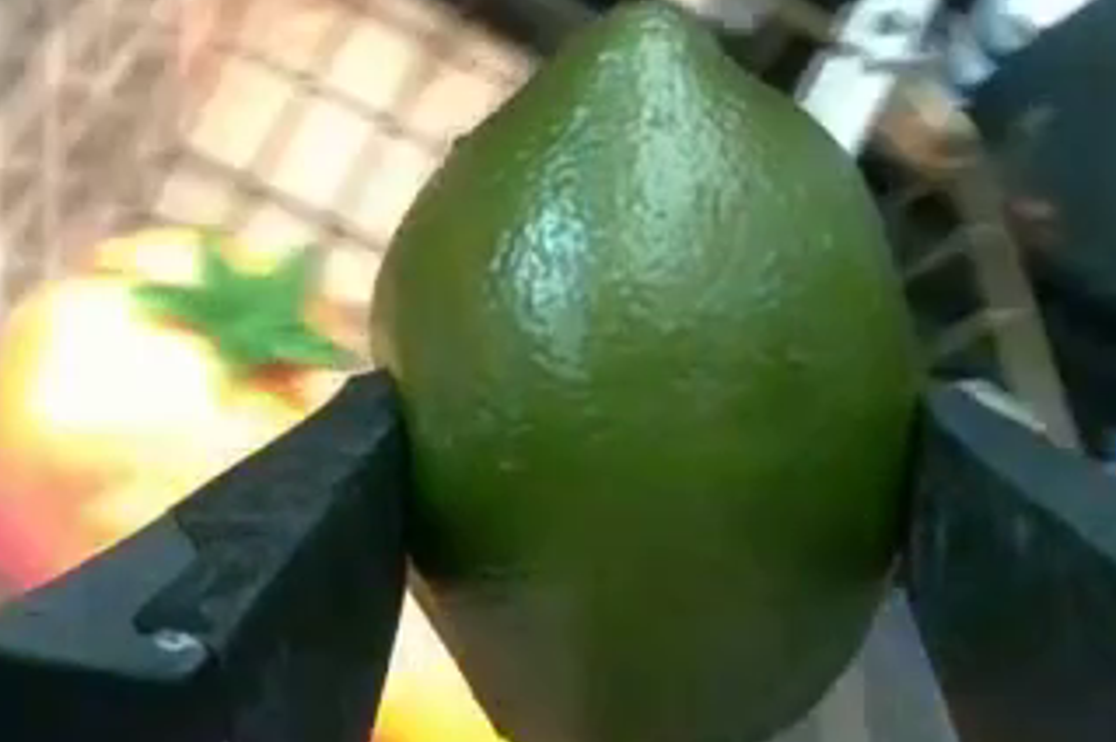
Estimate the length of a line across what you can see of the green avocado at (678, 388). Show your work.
Actual size ≈ 4.4 cm
Edges: (411, 435), (914, 348)
Apparent size = √((914 - 411)² + (435 - 348)²) = 510 px
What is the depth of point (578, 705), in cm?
9.8
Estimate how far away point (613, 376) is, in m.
0.088
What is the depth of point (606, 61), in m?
0.098
